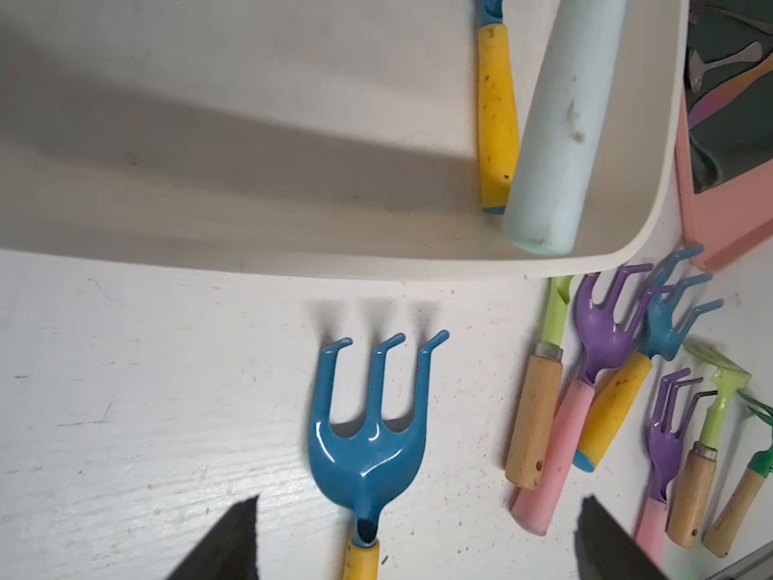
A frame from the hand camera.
Compute the lateral displacement of the yellow handle located at column 498, row 115 from the center of the fingertips. Measure in cm.
Answer: Approximately 4.8 centimetres to the right.
Work out how far the yellow handle located at column 498, row 115 is from the camera's viewpoint. Measure in cm.
Answer: It's roughly 26.3 centimetres from the lens.
From the wrist camera's point of view, how high or low is the yellow handle located at column 498, row 115 relative to the gripper's aim? Measure in cm.
Answer: It's 4.0 centimetres up.
